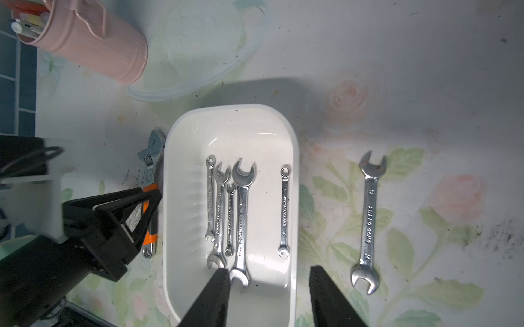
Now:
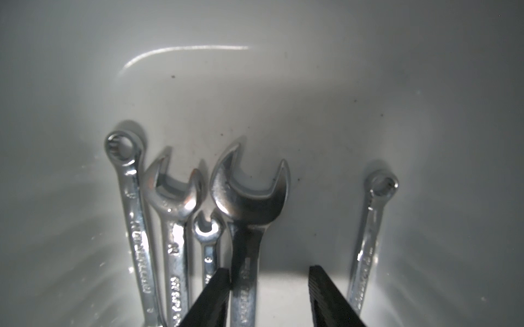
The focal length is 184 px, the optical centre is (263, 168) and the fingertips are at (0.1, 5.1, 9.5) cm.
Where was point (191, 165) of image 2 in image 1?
[226, 166]
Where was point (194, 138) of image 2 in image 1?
[228, 158]
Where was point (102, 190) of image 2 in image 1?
[202, 174]
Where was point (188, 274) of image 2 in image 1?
[223, 205]
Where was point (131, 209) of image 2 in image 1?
[209, 181]
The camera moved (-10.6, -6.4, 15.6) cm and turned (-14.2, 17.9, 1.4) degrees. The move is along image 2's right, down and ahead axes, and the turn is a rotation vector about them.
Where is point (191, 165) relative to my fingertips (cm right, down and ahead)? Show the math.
Match in image 1: (226, 166)
Lens distortion: small
Without the rotation = (226, 166) rotated by (14.2, -17.9, -1.4) degrees = (156, 117)
Shift in y = 117 - 165 = -48 px
Pixels from centre = 117 - 168 = -51 px
Depth = (focal length * move down - pixels from centre * move ahead) / shift = (184 * (-6.4) - (-51) * 15.6) / (-48) = (-1177.6 - (-795.6)) / (-48) = -382 / (-48) = 8.0 cm
Right of the camera = (x - centre x) * depth / focal length = (191 - 263) * 8.0 / 184 = -3.1 cm
Down from the camera = (y - centre y) * depth / focal length = (165 - 168) * 8.0 / 184 = -0.1 cm
From the fingertips = (right, down, depth) - fingertips = (-3.1, -0.1, 8.0) - (0.1, 5.1, 9.5) = (-3.2, -5.2, -1.5) cm
Between the fingers? no
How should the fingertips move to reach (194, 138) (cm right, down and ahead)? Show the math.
Match in image 1: (228, 158)
Lens distortion: small
Without the rotation = (228, 158) rotated by (14.2, -17.9, -1.4) degrees = (158, 108)
Shift in x = 158 - 194 = -36 px
Pixels from centre = 158 - 263 = -105 px
Depth = (focal length * move right - pixels from centre * move ahead) / shift = (184 * (-10.6) - (-105) * 15.6) / (-36) = (-1950.4 - (-1638)) / (-36) = -312.4 / (-36) = 8.7 cm
Right of the camera = (x - centre x) * depth / focal length = (194 - 263) * 8.7 / 184 = -3.3 cm
Down from the camera = (y - centre y) * depth / focal length = (138 - 168) * 8.7 / 184 = -1.4 cm
From the fingertips = (right, down, depth) - fingertips = (-3.3, -1.4, 8.7) - (0.1, 5.1, 9.5) = (-3.4, -6.5, -0.8) cm
Between the fingers? no
